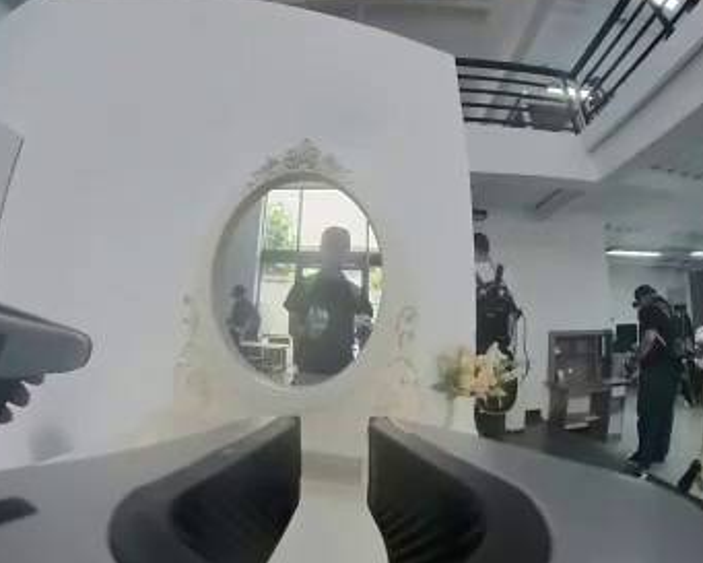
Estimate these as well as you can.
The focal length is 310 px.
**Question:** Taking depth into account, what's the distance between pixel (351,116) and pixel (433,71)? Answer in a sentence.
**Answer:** From pixel (351,116) to pixel (433,71) it is 345 millimeters.

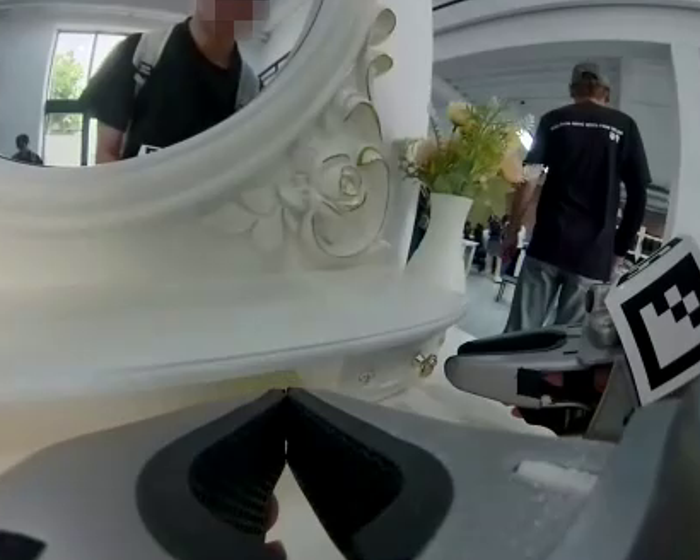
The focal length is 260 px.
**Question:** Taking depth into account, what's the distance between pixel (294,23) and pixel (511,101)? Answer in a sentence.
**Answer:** From pixel (294,23) to pixel (511,101) it is 3749 millimeters.

